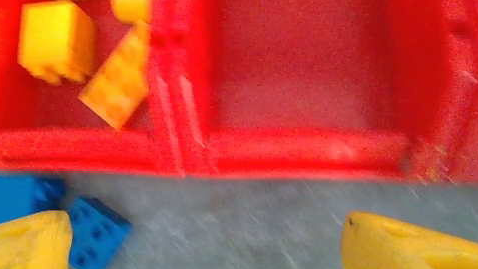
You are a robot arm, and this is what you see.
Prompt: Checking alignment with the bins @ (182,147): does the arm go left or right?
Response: left

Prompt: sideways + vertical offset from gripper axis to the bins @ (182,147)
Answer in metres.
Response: left by 0.012 m and down by 0.038 m

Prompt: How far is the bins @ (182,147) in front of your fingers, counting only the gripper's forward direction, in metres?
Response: 0.088 m

